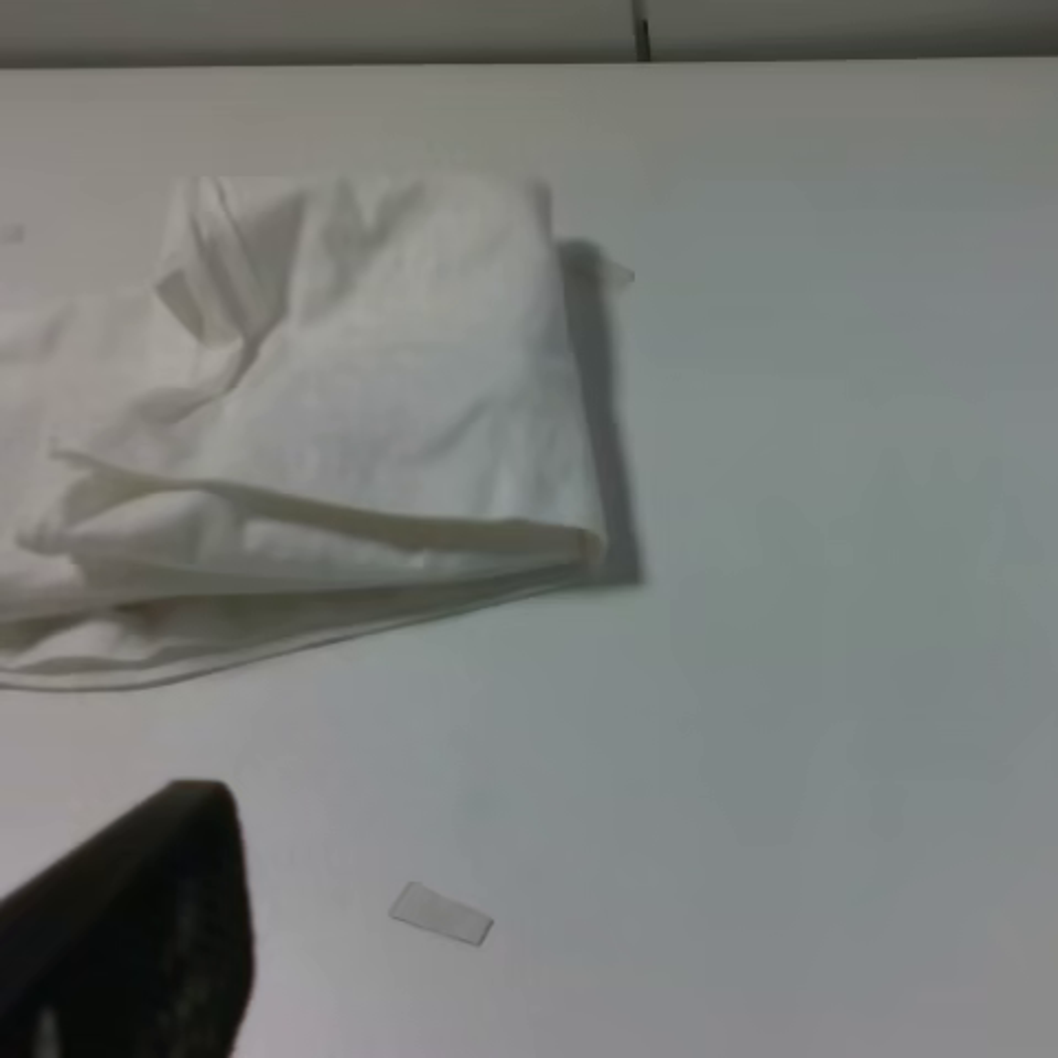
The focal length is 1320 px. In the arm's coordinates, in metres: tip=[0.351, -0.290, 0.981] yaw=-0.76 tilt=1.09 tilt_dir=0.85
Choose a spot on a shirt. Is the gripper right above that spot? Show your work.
Shirt: at (331, 419)
Going straight down, the gripper lands: below the image
Offset right in the image ≈ -0.148 m
Offset up in the image ≈ 0.275 m
Image right, in the arm's axes = (cos(yaw), sin(yaw)) = (cos(-0.76), sin(-0.76)) = (0.725, -0.689)
Image up, in the arm's axes = (-sin(yaw), cos(yaw)) = (0.689, 0.725)
Move = offset right × image right + offset up × image up = -0.148 × (0.725, -0.689) + 0.275 × (0.689, 0.725) = (0.082, 0.301) m
Target = tip + move = (0.351, -0.290) + (0.082, 0.301) = (0.433, 0.011) m
Distance to move = √(0.082² + 0.301²) = 0.312 m
Lined up (within 0.02 m)? 0.312 ≥ 0.02, so no
